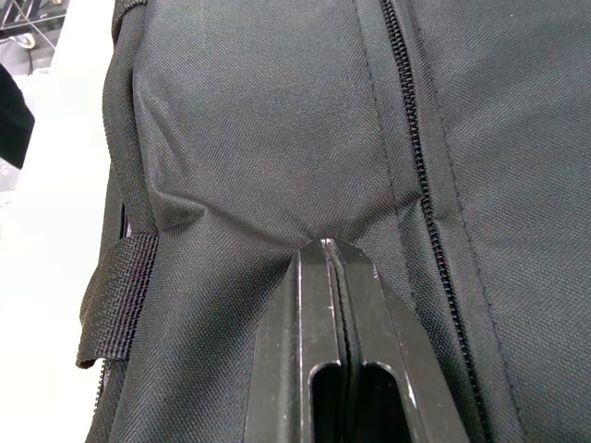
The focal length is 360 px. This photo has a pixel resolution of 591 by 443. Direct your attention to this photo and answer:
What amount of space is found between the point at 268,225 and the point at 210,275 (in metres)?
0.022

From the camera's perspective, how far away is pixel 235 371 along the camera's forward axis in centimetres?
8.7

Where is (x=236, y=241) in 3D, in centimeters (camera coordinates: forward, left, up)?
(10.0, 1.6, -0.6)

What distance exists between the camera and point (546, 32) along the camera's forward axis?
0.111 m

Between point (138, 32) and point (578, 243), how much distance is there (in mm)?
164

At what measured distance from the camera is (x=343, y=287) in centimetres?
7.1

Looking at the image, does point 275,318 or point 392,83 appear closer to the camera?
point 275,318

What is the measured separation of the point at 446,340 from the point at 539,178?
0.050 m

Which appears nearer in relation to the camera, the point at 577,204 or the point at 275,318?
the point at 275,318

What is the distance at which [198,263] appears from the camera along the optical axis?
9.7 centimetres

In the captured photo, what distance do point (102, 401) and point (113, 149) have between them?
0.270 feet

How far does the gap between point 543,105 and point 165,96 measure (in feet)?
0.387

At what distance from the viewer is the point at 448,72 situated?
10.7cm

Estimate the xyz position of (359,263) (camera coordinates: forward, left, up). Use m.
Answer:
(0.076, -0.013, -0.009)

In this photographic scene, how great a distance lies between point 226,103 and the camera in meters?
0.117

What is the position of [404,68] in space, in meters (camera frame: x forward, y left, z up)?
(0.108, -0.033, 0.045)

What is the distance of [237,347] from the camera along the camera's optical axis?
90 mm

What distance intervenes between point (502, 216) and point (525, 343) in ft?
0.104

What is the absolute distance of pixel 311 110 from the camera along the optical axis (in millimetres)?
113

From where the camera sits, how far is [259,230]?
103 millimetres

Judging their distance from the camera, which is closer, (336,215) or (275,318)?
(275,318)
